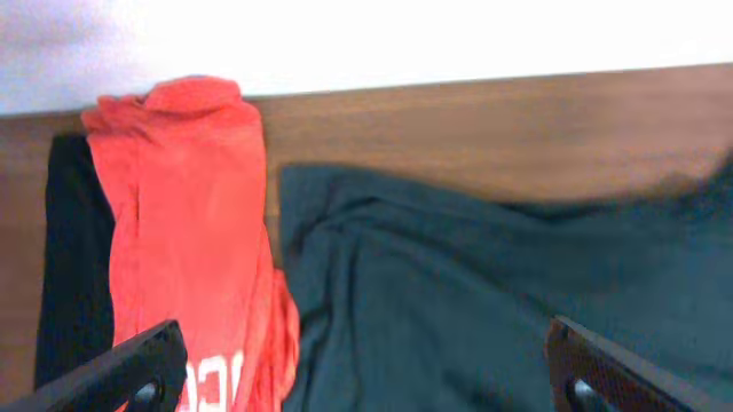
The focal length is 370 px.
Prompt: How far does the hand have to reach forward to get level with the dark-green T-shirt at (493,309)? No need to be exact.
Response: approximately 23 cm

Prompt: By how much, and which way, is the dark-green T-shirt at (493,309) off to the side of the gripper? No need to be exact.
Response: right 13 cm

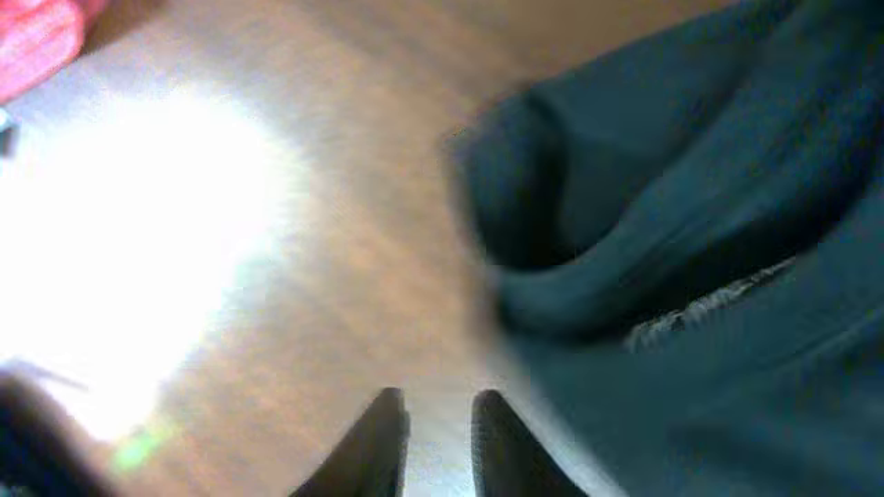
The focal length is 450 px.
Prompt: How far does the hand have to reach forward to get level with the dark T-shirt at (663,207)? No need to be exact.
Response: approximately 8 cm

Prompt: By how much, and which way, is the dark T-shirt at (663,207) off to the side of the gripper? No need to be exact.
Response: right 8 cm

